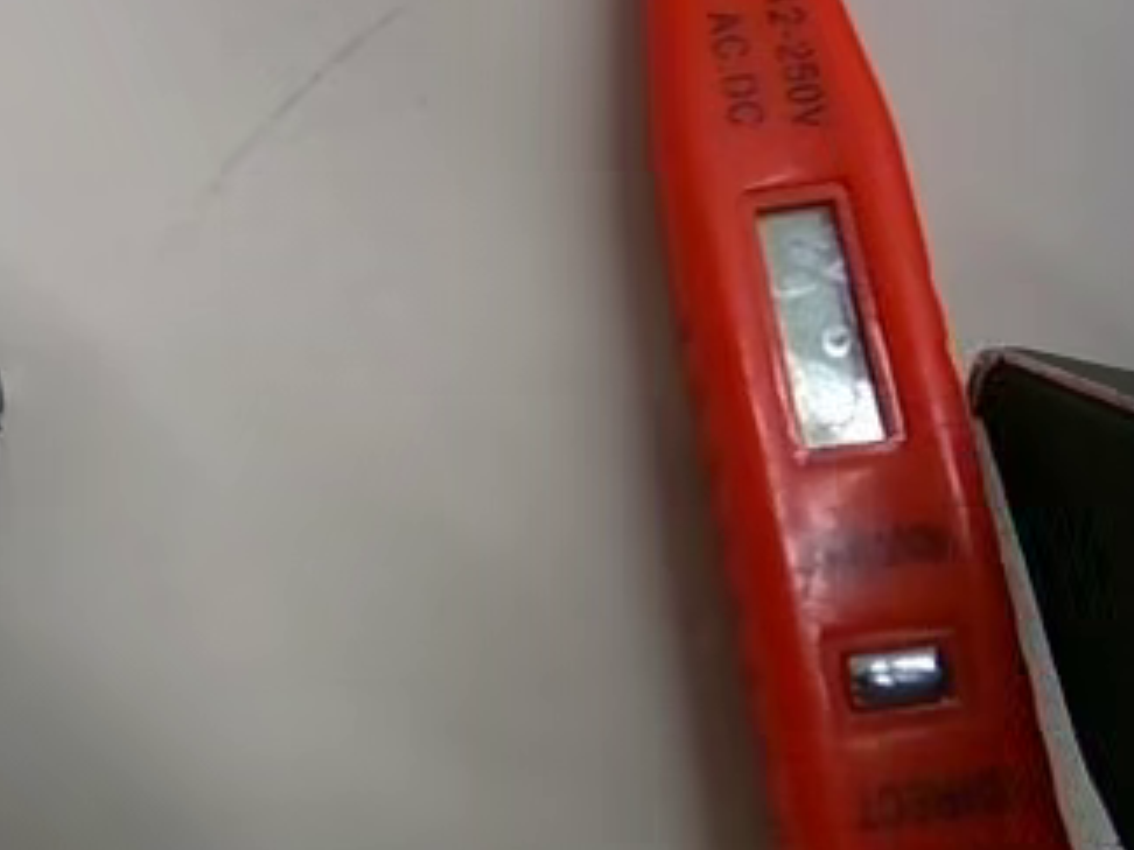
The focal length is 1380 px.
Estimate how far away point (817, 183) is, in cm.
9.7
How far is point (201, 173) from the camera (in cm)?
10.8
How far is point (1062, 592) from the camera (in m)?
0.086
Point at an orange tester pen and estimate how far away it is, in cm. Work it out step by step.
Location: (813, 306)
Edges: (677, 298), (926, 241)
Size in the image = √((926 - 677)² + (298 - 241)²) = 255 px
Physical size ≈ 1.8 cm
Depth = focal length × physical size / size in the image = 1380 × 1.8 / 255 = 9.7 cm
